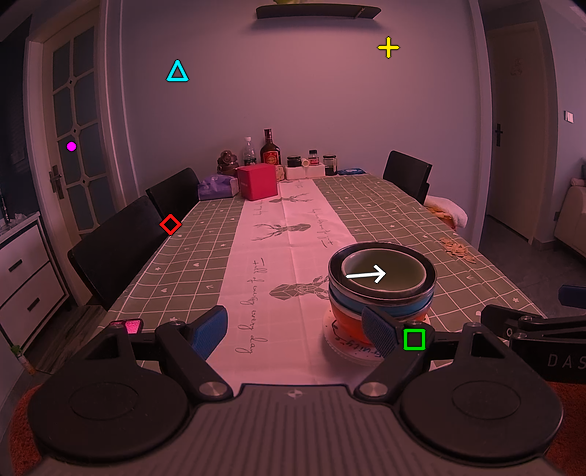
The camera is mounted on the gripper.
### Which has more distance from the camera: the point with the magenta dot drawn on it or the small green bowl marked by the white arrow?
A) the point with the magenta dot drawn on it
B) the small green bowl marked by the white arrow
A)

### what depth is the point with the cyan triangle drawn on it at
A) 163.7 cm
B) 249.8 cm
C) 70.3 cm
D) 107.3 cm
D)

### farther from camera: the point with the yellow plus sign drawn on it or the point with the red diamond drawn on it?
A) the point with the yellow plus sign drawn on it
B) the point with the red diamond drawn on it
A)

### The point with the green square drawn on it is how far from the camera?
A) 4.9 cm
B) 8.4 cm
B)

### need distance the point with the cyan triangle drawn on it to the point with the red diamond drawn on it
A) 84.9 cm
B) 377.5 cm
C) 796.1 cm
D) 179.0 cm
A)

